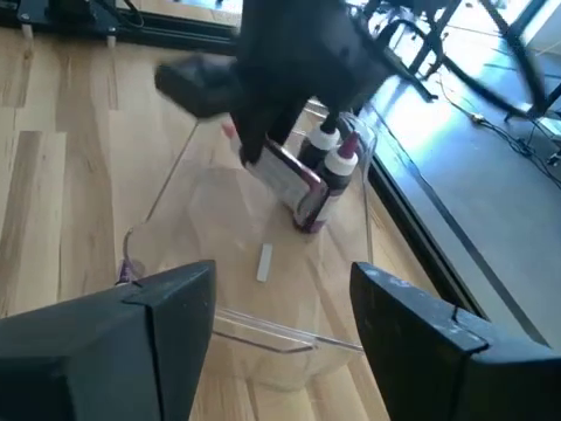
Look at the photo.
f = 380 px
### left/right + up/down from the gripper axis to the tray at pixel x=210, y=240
5.1 centimetres left, 9.8 centimetres down

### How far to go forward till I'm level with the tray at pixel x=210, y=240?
around 23.7 centimetres

